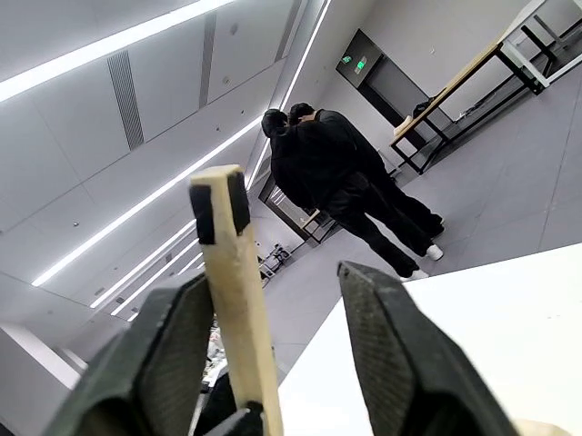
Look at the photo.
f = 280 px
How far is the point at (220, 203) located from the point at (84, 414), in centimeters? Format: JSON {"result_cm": 5.5}
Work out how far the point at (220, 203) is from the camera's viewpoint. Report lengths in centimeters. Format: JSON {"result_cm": 8.2}
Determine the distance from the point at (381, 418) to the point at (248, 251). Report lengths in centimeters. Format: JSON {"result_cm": 5.9}
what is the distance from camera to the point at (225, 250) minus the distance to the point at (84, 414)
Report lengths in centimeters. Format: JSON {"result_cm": 3.7}
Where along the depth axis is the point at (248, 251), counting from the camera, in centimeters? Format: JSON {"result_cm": 9.3}
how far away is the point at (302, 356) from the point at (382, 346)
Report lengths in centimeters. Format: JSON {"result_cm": 76.8}
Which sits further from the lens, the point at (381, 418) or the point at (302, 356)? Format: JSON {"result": "point at (302, 356)"}
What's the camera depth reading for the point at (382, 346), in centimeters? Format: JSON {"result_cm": 6.6}
